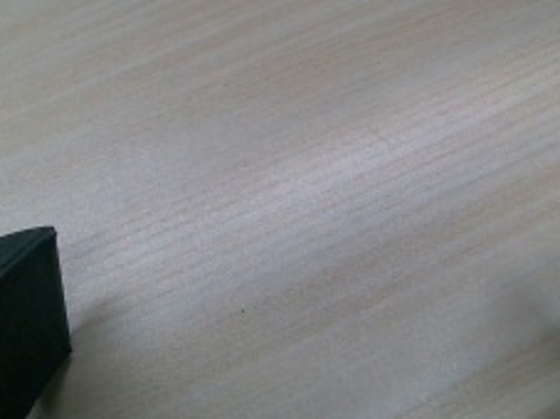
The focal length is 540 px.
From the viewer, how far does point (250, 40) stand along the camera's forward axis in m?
0.134

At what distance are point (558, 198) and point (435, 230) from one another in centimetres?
2.8

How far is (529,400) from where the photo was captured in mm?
96

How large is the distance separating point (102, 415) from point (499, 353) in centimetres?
7.4

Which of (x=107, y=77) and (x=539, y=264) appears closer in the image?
(x=539, y=264)

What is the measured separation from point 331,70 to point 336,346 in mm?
66

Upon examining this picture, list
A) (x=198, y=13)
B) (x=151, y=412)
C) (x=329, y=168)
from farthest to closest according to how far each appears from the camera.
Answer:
(x=198, y=13), (x=329, y=168), (x=151, y=412)

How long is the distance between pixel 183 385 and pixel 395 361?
39 millimetres

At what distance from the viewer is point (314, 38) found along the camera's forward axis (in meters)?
0.135

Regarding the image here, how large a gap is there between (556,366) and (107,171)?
3.87 inches

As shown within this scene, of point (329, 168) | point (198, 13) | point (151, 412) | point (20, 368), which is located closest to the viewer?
point (20, 368)

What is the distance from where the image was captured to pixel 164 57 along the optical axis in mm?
131

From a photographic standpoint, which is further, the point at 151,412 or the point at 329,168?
the point at 329,168

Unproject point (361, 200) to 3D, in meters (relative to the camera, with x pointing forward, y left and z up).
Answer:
(0.114, -0.017, 0.002)

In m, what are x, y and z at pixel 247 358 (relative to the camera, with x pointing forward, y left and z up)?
(0.099, 0.006, -0.028)

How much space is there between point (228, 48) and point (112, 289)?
0.066 meters

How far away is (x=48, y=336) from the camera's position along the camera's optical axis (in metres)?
0.080

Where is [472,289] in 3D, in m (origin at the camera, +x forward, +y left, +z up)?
(0.105, -0.038, -0.016)

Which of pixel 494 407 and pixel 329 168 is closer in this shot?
pixel 494 407

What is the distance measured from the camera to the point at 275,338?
10.1 centimetres

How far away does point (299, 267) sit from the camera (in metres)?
0.107

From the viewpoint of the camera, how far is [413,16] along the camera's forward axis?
5.45 inches

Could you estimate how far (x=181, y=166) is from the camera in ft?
0.385
